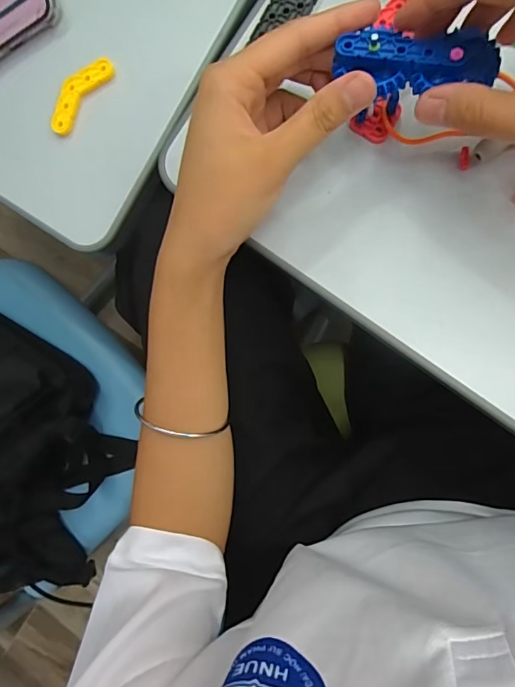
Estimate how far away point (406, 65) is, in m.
0.210
